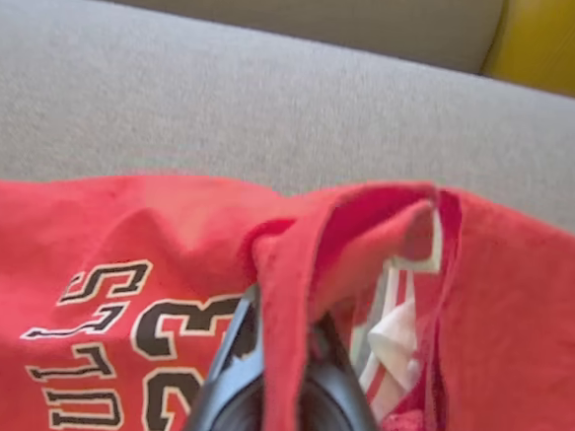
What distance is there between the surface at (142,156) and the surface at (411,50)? 33.5 centimeters
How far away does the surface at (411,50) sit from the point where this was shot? 49.2 centimeters
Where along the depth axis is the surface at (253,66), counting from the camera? 30.7 centimeters
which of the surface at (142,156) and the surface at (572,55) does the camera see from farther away The surface at (572,55)
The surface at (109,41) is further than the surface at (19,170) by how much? 6.5 centimeters
